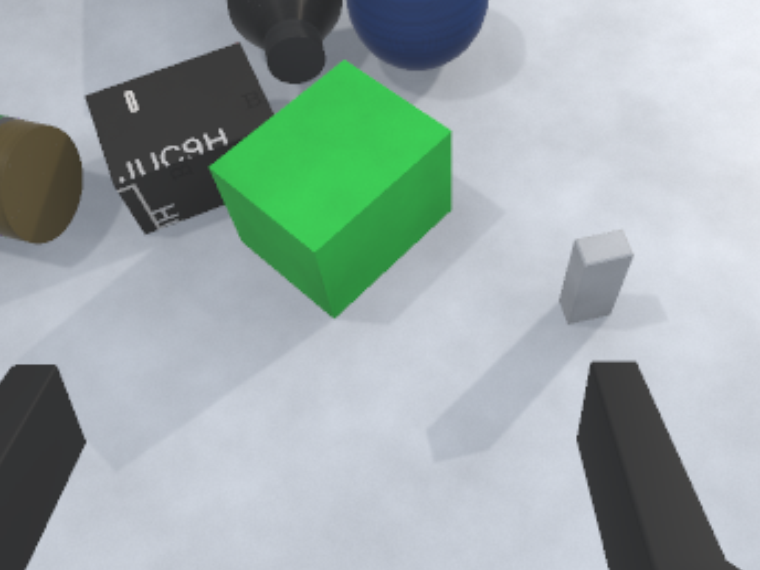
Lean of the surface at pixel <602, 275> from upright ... 0°
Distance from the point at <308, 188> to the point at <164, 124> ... 3.6 inches
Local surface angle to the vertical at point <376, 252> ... 0°
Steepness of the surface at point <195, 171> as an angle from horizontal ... 90°
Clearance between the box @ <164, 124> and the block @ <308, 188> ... 0.3 inches
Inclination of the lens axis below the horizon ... 59°
